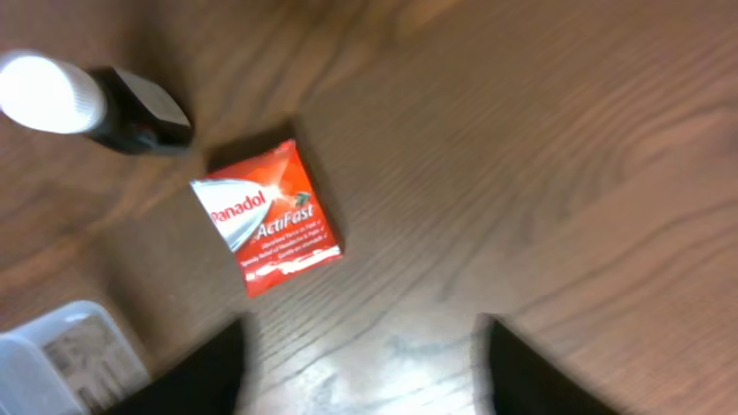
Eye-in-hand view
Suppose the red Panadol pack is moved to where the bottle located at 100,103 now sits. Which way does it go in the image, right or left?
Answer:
left
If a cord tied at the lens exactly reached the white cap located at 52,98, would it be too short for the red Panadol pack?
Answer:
yes
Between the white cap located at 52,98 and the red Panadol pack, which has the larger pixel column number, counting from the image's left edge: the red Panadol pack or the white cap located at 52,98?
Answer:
the red Panadol pack
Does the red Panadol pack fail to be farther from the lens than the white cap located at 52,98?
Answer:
no
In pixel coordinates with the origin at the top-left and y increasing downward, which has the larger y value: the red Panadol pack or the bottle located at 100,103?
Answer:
the red Panadol pack
